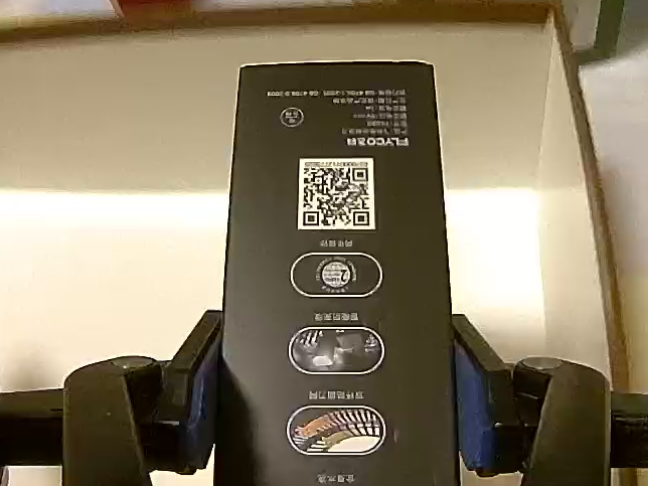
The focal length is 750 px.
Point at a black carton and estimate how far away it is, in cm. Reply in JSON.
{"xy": [338, 336], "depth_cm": 12.2}
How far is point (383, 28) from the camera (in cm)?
28.6
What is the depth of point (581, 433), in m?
0.077
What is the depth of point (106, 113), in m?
0.334
